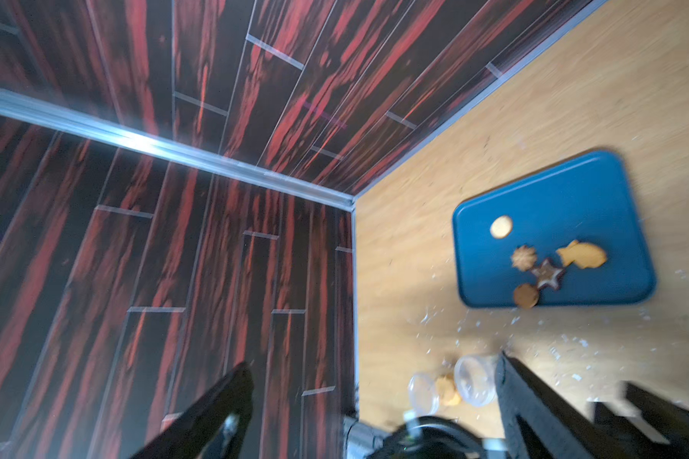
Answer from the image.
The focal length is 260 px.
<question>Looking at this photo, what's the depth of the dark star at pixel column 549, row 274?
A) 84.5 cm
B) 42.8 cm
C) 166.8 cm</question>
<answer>B</answer>
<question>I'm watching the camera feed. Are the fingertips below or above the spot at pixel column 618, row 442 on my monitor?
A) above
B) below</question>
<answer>A</answer>
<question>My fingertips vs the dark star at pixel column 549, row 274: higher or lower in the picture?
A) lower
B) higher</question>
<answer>A</answer>
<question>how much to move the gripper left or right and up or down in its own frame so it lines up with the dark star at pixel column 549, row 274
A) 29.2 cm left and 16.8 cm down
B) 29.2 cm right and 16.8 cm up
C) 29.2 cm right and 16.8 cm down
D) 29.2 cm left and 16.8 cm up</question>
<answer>C</answer>
